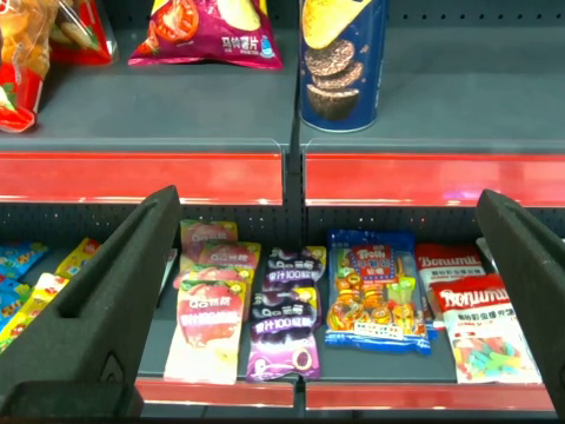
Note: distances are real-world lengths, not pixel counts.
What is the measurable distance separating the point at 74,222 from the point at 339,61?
0.728m

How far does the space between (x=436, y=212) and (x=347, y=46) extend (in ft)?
1.725

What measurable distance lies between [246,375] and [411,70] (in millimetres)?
472

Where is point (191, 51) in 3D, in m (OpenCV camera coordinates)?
(-0.097, -0.172, 0.422)

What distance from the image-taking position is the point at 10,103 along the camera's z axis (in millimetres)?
342

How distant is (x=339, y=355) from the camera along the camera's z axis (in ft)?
1.938

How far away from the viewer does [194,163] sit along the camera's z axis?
303mm

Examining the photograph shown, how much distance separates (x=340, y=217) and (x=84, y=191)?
497 mm

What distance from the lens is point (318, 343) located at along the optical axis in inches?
23.70

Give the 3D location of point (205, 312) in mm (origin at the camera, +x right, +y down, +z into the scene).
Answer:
(-121, 161, 619)

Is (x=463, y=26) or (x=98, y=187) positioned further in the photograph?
(x=463, y=26)

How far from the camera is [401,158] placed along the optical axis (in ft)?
0.945

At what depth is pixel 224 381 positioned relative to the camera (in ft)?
1.897

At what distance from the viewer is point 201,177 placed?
305 mm

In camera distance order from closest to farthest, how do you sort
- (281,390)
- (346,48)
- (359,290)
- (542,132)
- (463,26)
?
(346,48)
(542,132)
(463,26)
(281,390)
(359,290)

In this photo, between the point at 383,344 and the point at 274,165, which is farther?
the point at 383,344

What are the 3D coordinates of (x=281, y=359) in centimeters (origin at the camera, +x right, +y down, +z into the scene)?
(0.1, 22.4, 58.0)

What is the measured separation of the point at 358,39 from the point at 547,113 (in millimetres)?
196

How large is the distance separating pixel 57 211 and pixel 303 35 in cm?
70.8

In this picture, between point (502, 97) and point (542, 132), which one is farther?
point (502, 97)

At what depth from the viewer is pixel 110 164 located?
314 millimetres

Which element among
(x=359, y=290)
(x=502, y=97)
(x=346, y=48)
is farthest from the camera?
(x=359, y=290)

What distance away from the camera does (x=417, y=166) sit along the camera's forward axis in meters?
0.289
